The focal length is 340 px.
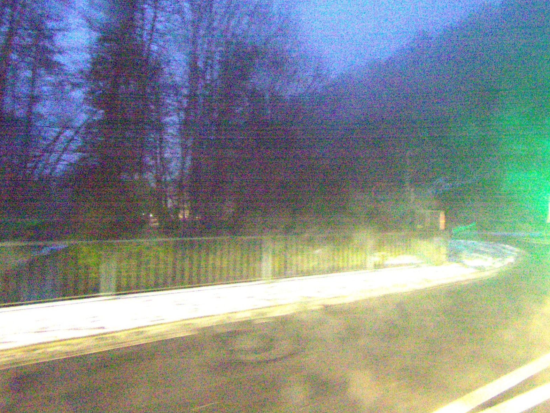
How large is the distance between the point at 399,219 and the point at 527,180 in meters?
44.0

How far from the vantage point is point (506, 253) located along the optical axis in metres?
12.6

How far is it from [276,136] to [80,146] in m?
9.00

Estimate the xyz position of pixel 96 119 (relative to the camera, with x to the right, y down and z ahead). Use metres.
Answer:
(-8.29, -3.85, 15.46)

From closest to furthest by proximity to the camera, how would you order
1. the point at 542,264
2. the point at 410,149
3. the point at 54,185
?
the point at 542,264, the point at 410,149, the point at 54,185

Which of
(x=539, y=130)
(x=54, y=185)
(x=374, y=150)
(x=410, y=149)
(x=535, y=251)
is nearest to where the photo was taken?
(x=535, y=251)

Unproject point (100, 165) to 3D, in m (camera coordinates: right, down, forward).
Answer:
(-8.35, -1.89, 15.95)

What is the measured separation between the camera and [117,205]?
11.3 meters

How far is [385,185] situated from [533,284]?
176 feet

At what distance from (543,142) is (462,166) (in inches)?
404

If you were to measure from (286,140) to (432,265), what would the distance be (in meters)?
9.12

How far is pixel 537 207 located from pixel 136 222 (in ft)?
171

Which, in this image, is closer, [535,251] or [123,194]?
[123,194]

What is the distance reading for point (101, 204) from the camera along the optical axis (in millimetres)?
11179

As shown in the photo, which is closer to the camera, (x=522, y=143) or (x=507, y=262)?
(x=507, y=262)

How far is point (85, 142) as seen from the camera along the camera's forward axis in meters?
15.6

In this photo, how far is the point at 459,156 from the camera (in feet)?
185

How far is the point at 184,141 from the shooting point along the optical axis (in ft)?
58.0

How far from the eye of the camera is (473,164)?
55.5 metres

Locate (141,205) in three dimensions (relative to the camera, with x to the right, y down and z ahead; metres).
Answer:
(-4.67, -0.01, 11.71)

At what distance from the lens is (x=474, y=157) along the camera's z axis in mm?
55758

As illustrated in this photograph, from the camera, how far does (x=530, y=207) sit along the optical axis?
47149mm
